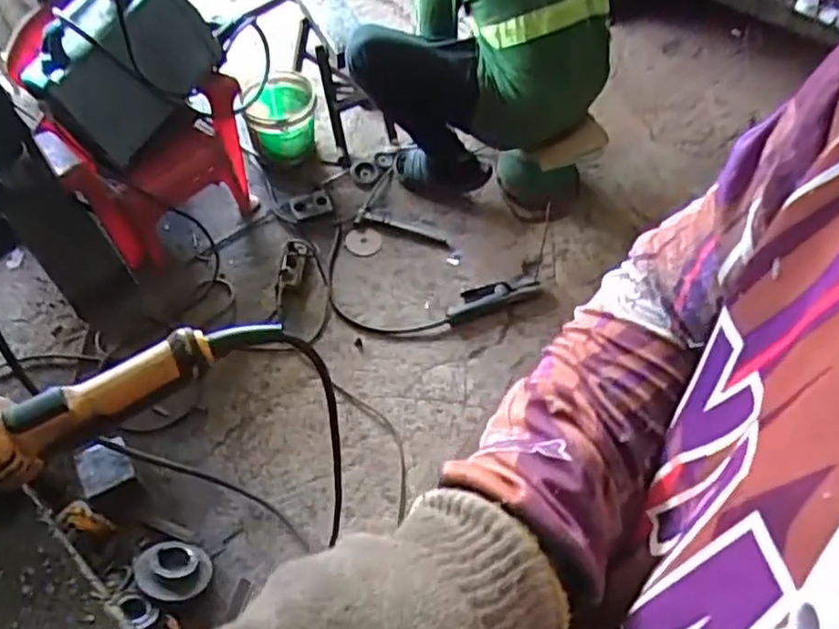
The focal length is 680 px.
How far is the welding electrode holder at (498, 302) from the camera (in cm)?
158.7
